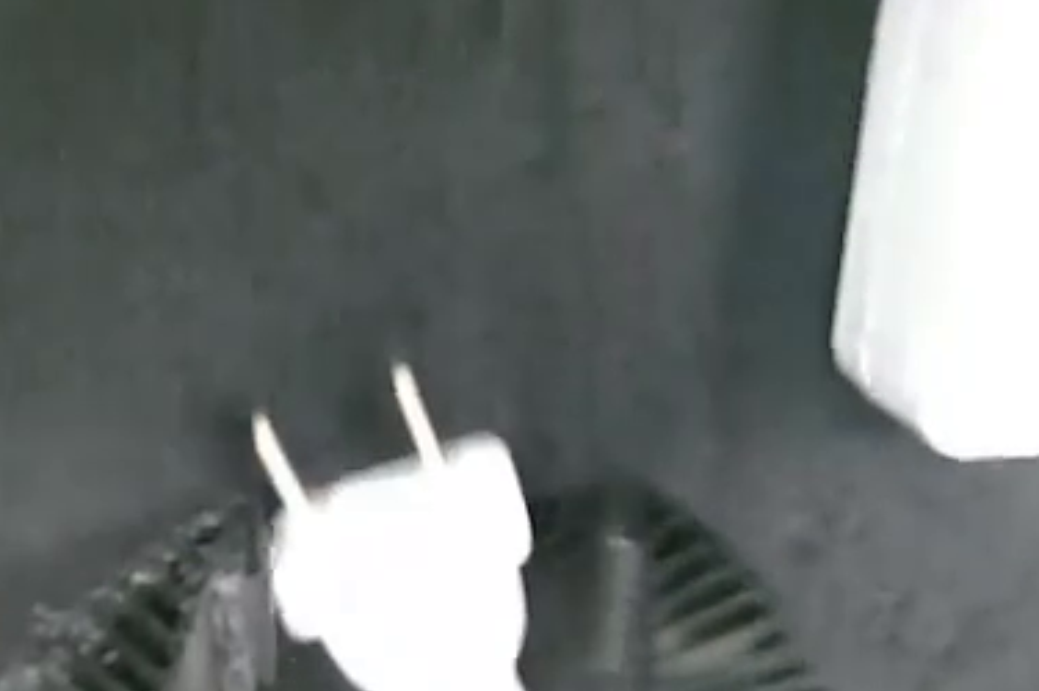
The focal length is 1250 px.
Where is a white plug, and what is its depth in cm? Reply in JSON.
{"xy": [399, 559], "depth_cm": 11.1}
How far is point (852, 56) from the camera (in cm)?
10.8
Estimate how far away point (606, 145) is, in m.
0.109
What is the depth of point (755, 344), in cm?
11.9
